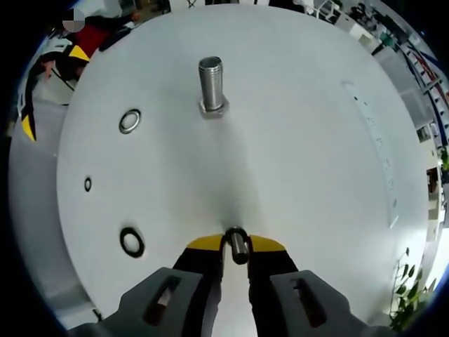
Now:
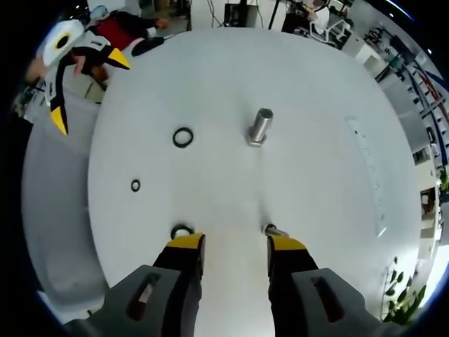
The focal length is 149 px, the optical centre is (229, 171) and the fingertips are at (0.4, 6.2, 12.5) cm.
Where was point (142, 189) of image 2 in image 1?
[93, 188]
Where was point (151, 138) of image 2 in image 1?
[101, 129]
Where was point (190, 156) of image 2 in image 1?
[136, 142]
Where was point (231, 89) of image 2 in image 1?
[190, 59]
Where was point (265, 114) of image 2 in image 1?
[209, 64]
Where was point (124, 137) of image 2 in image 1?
[81, 133]
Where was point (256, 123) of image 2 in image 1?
[203, 81]
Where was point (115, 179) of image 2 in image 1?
[72, 179]
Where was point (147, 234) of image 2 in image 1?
[101, 239]
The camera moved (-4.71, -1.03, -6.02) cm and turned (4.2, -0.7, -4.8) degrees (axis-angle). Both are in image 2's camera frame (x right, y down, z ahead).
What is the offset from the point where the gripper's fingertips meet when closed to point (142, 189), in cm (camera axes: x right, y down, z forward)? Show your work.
Same point in image 1: (93, 188)
Lens distortion: too large to triangulate
Estimated depth: about 18.9 cm
Right of the camera: about -12.7 cm
Down from the camera: about 2.6 cm
From the fingertips = (right, down, depth) - fingertips = (-12.7, 2.6, 18.9) - (0.4, 6.2, 12.5) = (-13.1, -3.6, 6.4) cm
Is that point where the fingertips would close? no
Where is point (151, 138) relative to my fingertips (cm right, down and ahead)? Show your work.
Same point in image 1: (101, 129)
Lens distortion: too large to triangulate
Estimated depth: about 21.0 cm
Right of the camera: about -12.4 cm
Down from the camera: about -5.2 cm
From the fingertips = (right, down, depth) - fingertips = (-12.4, -5.2, 21.0) - (0.4, 6.2, 12.5) = (-12.8, -11.4, 8.5) cm
Is that point where the fingertips would close? no
